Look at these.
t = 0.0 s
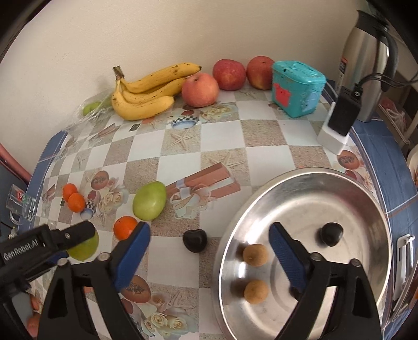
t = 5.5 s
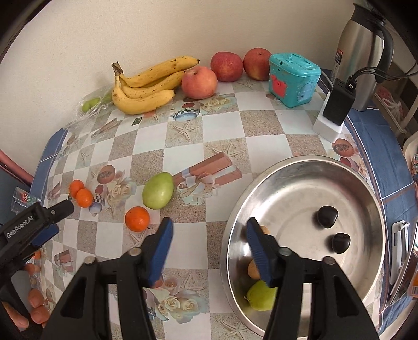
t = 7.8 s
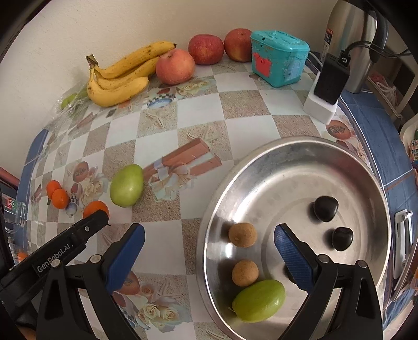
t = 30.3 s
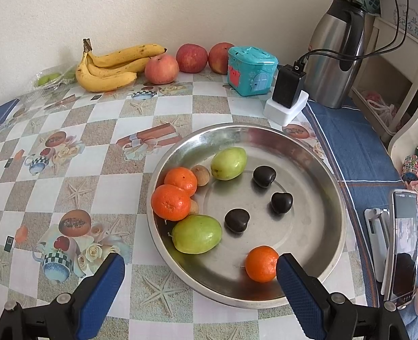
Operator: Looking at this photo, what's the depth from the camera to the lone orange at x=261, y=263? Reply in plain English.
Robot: Maybe 6.9 inches.
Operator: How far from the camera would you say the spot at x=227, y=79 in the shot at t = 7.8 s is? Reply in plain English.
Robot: 9.3 inches from the camera.
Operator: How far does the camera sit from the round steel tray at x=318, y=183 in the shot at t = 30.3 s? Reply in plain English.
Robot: I'd say 9.7 inches.
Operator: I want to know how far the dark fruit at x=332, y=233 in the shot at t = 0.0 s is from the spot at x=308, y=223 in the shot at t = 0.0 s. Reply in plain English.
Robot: approx 1.3 inches
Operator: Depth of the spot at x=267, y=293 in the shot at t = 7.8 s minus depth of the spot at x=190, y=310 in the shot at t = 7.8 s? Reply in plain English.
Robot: About -1.0 inches.
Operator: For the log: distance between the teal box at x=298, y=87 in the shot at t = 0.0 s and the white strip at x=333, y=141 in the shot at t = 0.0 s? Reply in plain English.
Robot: Roughly 3.8 inches in a straight line.
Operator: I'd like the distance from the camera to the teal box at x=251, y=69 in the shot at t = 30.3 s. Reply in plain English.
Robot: 13.2 inches or so.
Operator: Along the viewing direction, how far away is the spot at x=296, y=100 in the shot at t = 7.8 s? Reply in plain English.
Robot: About 8.0 inches from the camera.
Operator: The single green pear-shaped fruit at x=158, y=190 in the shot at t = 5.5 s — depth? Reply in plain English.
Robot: Somewhere near 7.5 inches.
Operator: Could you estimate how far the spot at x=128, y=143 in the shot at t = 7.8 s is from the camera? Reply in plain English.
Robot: Roughly 8.5 inches.
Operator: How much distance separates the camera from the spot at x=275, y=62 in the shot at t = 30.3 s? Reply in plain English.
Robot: Roughly 13.2 inches from the viewpoint.
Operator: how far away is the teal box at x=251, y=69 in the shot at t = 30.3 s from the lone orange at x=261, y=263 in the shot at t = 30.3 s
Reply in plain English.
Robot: I'd say 12.3 inches.
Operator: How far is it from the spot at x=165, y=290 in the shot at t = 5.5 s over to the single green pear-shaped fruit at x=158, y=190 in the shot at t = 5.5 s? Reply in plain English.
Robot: Estimated: 5.3 inches.
